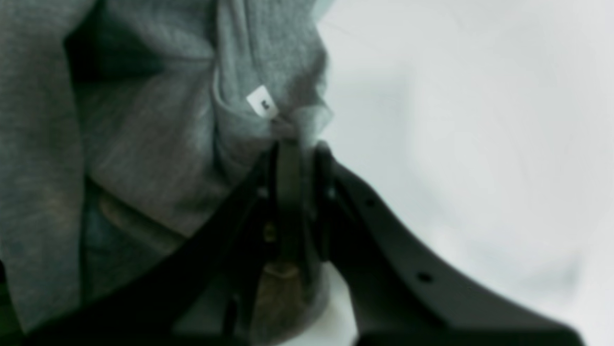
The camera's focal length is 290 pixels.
Measured from the camera, the t-shirt at (152, 143) is 12 cm away.
The spot at (554, 21) appears at a camera distance of 12 cm.
Measured from the camera, the spot at (589, 103) is 12 cm away.
A string stretched from the spot at (493, 237) to the t-shirt at (152, 143) would measure 15 cm.
The z-distance from the camera to the spot at (419, 105) is 13 cm.
